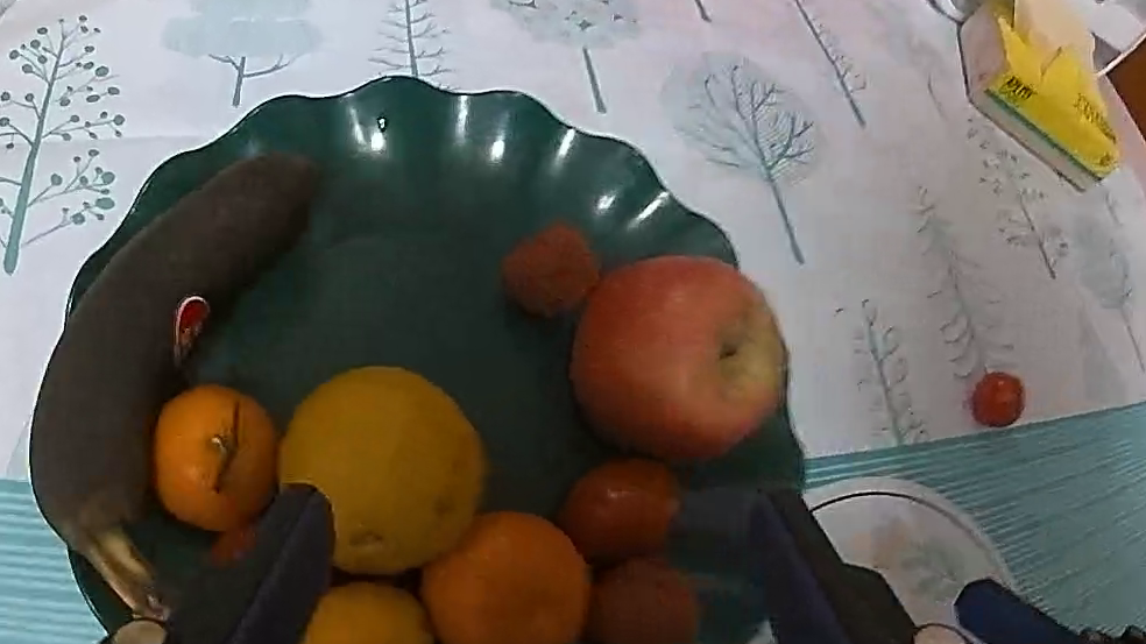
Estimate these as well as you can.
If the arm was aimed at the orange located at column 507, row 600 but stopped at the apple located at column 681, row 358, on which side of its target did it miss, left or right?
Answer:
right
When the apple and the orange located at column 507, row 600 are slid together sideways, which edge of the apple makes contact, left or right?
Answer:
left
